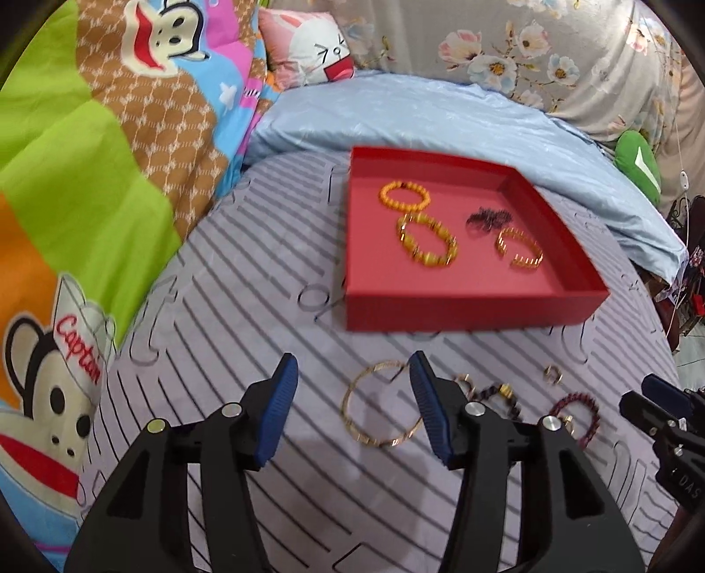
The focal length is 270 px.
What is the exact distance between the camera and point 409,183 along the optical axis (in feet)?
1.094

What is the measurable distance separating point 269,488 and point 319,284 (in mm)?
165

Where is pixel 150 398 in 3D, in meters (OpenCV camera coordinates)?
(-0.156, 0.087, 0.155)

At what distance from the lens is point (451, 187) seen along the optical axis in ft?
1.135

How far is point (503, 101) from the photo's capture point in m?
0.787

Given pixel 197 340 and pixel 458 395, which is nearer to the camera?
pixel 458 395

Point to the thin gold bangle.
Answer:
[382,404]

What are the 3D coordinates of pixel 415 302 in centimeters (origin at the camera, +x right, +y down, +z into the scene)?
(4.0, 1.0, 16.8)

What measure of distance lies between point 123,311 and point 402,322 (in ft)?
0.853

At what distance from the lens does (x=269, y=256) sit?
0.828ft

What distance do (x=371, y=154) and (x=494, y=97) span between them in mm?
954

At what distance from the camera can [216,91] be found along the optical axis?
0.948ft

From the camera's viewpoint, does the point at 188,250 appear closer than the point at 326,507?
No

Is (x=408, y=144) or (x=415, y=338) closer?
(x=415, y=338)

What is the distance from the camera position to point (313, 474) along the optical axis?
13.8 centimetres

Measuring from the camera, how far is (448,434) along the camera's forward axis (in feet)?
0.225

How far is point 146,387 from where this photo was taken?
16.0cm

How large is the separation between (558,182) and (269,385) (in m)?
0.561
